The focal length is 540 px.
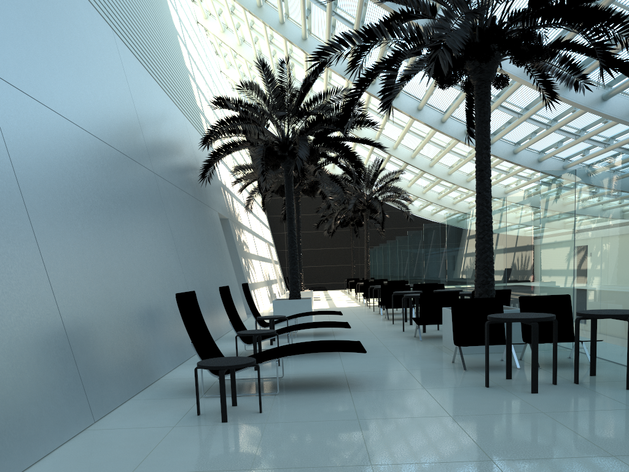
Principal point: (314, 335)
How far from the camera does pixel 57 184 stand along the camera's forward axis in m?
5.55

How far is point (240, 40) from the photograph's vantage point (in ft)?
80.3

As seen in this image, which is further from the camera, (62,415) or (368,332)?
(368,332)

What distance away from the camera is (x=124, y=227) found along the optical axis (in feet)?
23.8

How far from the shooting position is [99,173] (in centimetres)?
686

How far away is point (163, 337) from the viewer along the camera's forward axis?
7701mm

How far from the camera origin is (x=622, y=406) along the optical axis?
485 cm

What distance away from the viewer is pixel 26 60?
557 centimetres

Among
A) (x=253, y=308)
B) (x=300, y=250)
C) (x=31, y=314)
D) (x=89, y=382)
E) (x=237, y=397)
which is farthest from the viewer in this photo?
(x=300, y=250)

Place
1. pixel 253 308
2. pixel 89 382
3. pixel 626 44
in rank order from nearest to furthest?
1. pixel 89 382
2. pixel 626 44
3. pixel 253 308

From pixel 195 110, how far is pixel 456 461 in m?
16.1

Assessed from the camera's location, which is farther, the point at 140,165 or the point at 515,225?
the point at 515,225

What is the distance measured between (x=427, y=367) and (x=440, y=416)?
239 cm

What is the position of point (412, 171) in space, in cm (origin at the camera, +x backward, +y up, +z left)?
(-2854, 873, -522)

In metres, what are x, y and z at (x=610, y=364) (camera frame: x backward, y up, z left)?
(-6.82, -0.37, -3.77)

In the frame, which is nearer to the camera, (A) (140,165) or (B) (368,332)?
(A) (140,165)

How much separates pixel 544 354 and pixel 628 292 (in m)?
1.52

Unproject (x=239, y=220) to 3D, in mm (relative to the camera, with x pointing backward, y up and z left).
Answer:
(-20661, 4425, 2903)

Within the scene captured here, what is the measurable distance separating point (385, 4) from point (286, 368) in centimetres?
1055

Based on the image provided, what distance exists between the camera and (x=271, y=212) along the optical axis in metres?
38.2

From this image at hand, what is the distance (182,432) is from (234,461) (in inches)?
37.5

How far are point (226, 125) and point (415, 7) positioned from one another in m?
6.80

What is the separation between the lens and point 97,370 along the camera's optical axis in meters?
5.35
